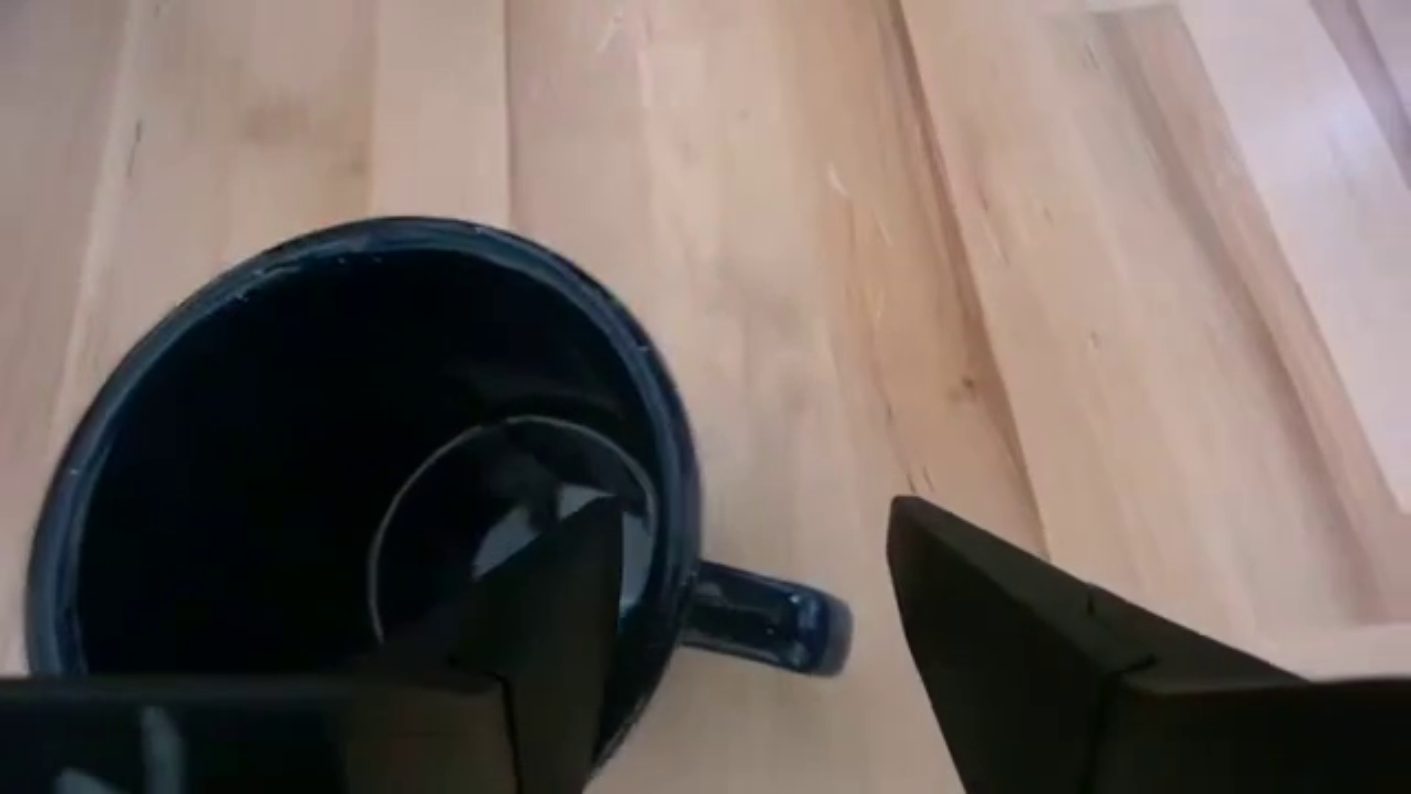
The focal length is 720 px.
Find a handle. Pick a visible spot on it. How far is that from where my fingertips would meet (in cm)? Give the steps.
Where the fingertips would meet: pixel (773, 523), depth ≈ 10.9 cm
Handle: pixel (759, 618), depth ≈ 12.4 cm
Forward = object depth − fingertip depth = 12.4 − 10.9 = 1.5 cm
Right of the fingertips ≈ -0.1 cm
Down from the fingertips ≈ 1.9 cm
Straight-line distance = √(forward² + right² + down²) = √(1.5² + (-0.1)² + 1.9²) = 2.4 cm
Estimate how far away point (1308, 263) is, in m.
0.21
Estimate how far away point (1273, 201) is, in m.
0.21
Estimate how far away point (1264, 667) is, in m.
0.06
